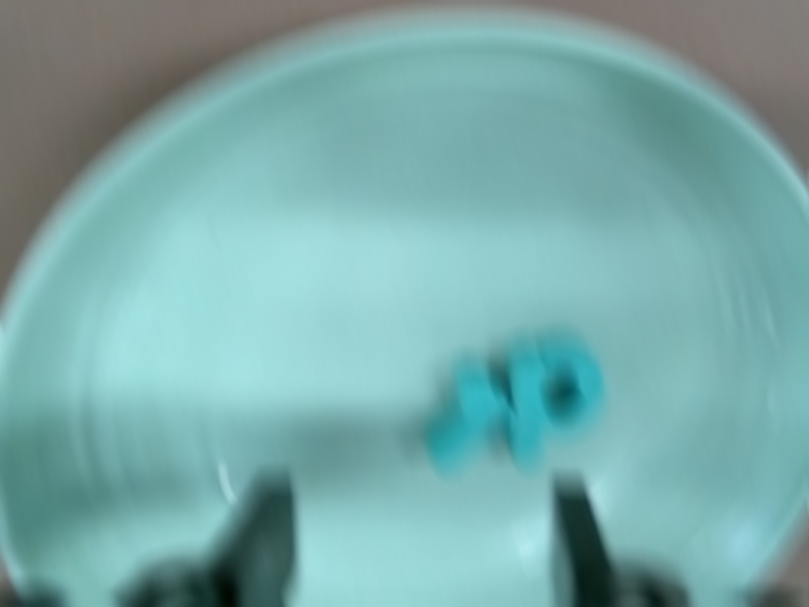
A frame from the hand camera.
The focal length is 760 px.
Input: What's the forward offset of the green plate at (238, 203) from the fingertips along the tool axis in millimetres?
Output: 10 mm.
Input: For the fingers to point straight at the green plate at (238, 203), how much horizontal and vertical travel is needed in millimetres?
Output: 41 mm left / 69 mm up.
